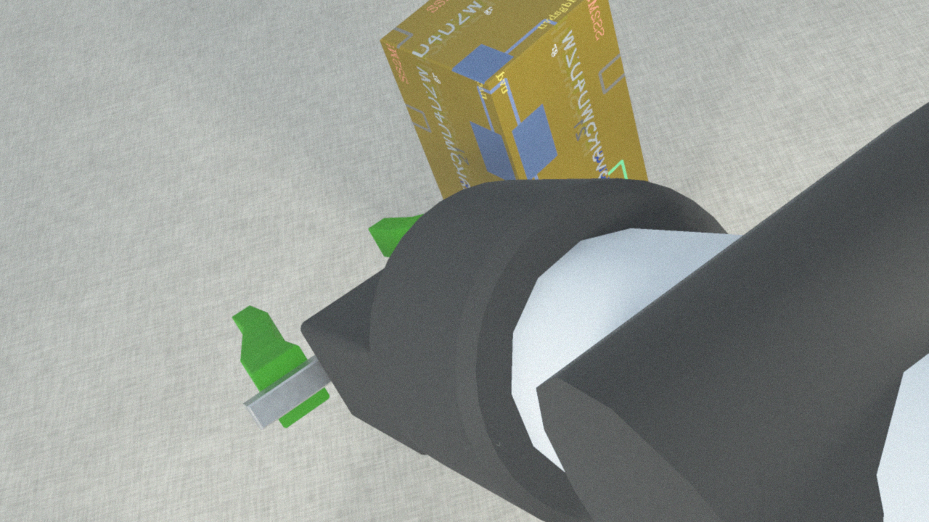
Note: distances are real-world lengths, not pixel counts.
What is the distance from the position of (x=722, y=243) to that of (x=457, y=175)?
13.45 inches

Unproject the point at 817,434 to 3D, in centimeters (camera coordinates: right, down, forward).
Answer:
(4.2, 2.1, 13.6)

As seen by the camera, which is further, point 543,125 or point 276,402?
point 543,125

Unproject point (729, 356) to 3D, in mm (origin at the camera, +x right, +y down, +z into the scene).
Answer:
(33, 12, 145)

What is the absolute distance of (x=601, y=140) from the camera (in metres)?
0.519

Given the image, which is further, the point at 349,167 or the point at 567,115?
the point at 349,167

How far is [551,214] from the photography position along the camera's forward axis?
0.227 meters

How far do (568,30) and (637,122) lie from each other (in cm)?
23.4

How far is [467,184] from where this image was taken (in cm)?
53.2

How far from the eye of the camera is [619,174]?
1.768ft

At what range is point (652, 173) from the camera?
2.186 feet

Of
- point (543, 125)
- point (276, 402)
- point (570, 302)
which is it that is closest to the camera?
point (570, 302)

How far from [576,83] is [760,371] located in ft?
1.181

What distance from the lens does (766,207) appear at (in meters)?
0.624

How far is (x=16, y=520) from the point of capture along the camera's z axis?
0.620 m

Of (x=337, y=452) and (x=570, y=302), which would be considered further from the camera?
(x=337, y=452)

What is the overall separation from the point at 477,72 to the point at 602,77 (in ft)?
0.224

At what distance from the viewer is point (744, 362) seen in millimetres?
144

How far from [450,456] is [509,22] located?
27.2 centimetres

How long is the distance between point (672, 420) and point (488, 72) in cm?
33.2

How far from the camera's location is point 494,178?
19.94 inches

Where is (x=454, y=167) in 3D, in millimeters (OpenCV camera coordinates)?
(-4, -43, 529)

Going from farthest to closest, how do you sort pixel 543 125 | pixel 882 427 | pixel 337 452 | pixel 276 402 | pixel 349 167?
pixel 349 167
pixel 337 452
pixel 543 125
pixel 276 402
pixel 882 427
